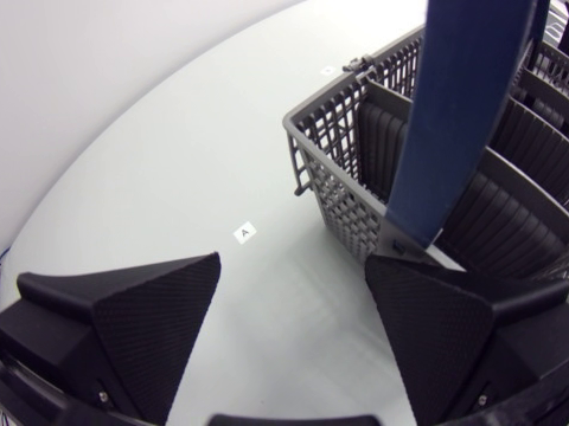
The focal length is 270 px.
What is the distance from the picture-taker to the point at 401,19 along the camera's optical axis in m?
0.349

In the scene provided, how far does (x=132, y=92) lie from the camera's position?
1.355 feet

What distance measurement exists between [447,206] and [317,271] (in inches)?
5.92

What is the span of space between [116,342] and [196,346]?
172 mm

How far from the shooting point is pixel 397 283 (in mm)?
83

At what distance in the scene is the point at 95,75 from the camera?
34.0 centimetres

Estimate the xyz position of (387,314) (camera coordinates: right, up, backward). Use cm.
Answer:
(3.8, -3.9, -9.2)

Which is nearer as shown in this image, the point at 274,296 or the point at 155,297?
the point at 155,297

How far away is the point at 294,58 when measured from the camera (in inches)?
13.60

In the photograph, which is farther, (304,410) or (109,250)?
(109,250)

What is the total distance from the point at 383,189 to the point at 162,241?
21.3 cm

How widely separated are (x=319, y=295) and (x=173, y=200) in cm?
18.3

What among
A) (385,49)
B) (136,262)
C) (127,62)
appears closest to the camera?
(385,49)

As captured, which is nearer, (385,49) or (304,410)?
(385,49)

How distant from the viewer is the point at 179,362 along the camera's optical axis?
79 millimetres

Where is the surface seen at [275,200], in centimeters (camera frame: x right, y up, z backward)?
(-0.8, 1.1, -24.3)

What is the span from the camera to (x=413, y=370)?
0.222 feet

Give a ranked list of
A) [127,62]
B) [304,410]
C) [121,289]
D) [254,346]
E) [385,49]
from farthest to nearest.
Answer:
[127,62] > [254,346] > [304,410] > [385,49] > [121,289]

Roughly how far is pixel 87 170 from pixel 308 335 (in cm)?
42.4

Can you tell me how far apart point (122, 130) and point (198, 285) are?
0.409 metres

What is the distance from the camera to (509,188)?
0.318 ft

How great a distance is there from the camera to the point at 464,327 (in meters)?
0.047

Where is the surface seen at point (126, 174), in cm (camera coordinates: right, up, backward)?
(-21.8, 4.9, -32.1)
